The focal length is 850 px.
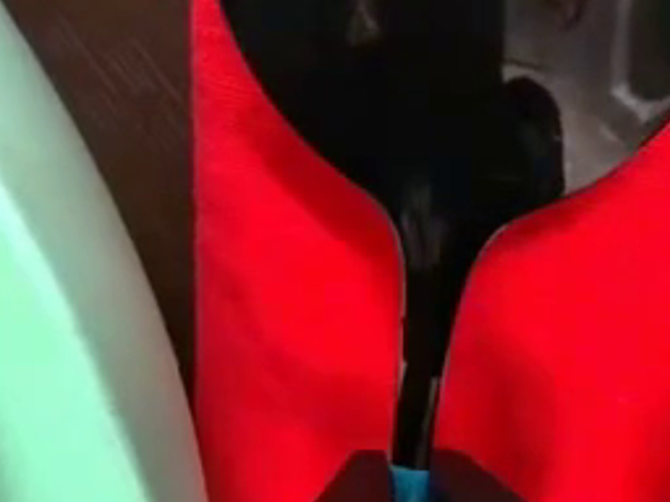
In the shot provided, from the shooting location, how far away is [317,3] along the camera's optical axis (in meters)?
0.083

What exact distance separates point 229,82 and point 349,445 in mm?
48

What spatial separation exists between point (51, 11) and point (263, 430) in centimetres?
6.1

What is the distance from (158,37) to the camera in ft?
0.345

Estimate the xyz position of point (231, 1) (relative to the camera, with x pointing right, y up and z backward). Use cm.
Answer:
(-1.0, 2.4, -8.6)

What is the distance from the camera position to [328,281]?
101 mm

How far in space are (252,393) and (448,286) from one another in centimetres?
3.4

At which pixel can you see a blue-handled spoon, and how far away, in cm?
(401,257), 9.4 cm

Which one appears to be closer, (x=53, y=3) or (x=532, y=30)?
(x=532, y=30)

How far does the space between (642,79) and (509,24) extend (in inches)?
0.50

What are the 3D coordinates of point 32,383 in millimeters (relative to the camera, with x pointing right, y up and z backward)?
(-45, -20, -124)

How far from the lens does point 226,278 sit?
0.106 metres

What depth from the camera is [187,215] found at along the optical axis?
11.3 centimetres

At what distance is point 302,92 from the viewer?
8.8 centimetres

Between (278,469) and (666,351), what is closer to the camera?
(666,351)

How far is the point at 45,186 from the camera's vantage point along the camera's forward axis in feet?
0.266

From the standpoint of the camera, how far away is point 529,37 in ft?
0.256

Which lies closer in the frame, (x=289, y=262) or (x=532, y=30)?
(x=532, y=30)
